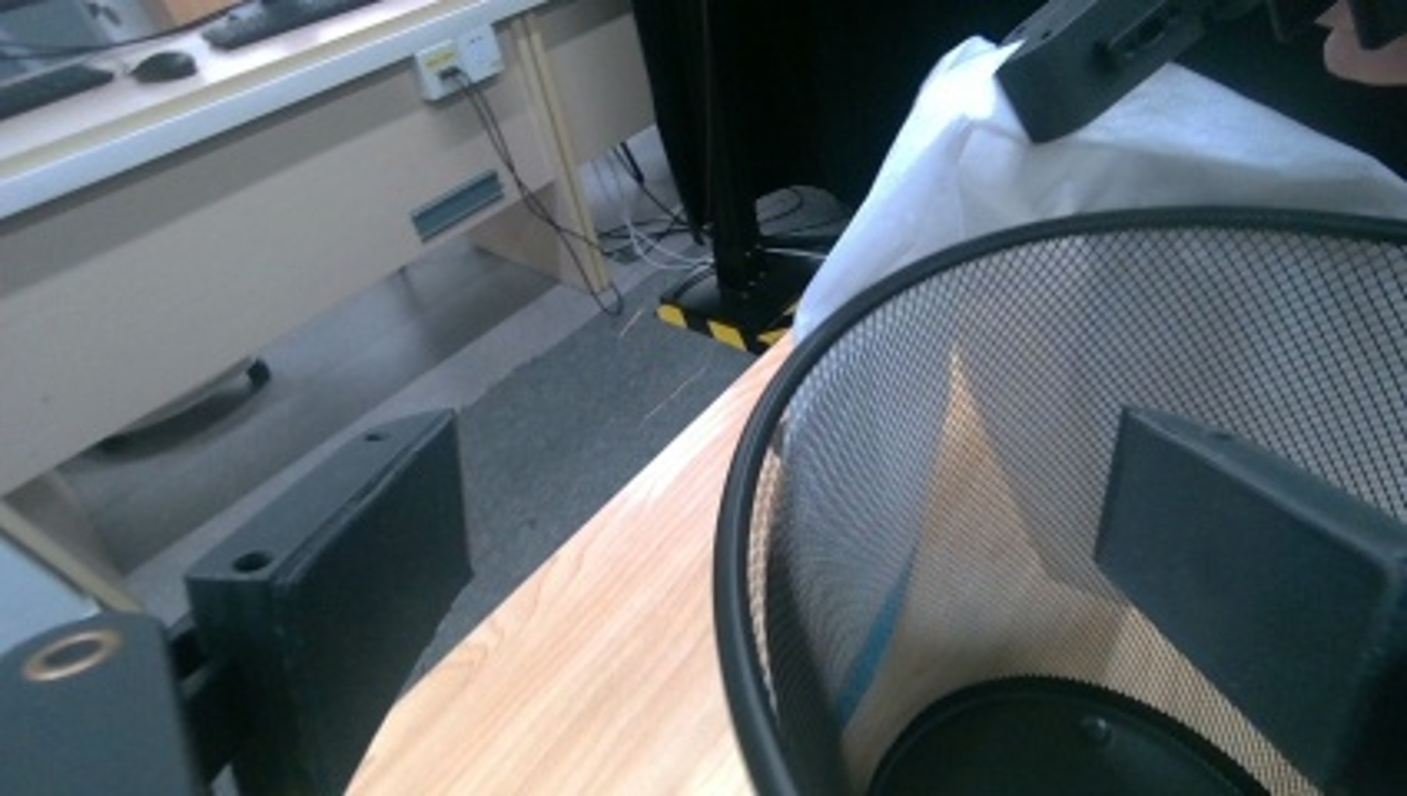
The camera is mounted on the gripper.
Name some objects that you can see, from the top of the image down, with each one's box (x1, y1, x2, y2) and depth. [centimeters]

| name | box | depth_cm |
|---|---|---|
| white power socket | [458, 23, 504, 83] | 134.4 |
| white power socket | [415, 43, 458, 103] | 129.4 |
| black computer mouse | [129, 50, 196, 83] | 114.4 |
| black keyboard | [0, 63, 113, 119] | 112.7 |

